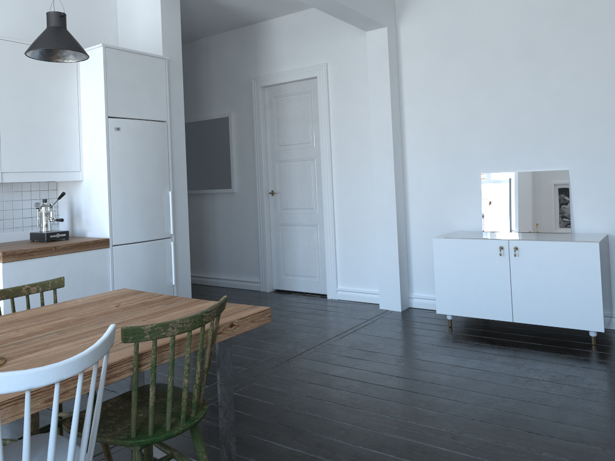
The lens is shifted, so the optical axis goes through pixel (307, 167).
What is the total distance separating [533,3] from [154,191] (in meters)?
3.50

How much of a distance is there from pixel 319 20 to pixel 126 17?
1.95 m

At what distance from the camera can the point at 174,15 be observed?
15.6ft

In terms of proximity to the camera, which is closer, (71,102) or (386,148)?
(71,102)

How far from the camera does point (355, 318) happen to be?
15.5 ft

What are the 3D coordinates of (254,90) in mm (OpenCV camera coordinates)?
(-608, -886, 6117)

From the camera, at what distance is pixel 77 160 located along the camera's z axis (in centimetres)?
420

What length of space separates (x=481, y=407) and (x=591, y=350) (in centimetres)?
129

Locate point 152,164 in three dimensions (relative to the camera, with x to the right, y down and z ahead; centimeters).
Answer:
(-128, -2, 437)

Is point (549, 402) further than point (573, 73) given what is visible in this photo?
No

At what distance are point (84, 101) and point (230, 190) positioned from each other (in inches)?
95.7

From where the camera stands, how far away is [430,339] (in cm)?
402

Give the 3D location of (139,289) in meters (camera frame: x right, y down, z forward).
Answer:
(-1.33, 0.97, 4.20)

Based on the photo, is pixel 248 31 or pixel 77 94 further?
pixel 248 31

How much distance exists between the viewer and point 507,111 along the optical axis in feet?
14.8

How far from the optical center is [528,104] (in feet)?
14.5

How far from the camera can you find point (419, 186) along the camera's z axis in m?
4.98

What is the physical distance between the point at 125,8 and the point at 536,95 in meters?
3.74

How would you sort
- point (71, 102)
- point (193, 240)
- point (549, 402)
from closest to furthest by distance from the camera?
point (549, 402) → point (71, 102) → point (193, 240)

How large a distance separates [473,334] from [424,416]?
151cm

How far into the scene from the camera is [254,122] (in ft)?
20.1

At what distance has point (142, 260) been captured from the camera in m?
4.24

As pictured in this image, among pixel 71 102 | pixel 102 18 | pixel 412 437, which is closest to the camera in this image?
pixel 412 437
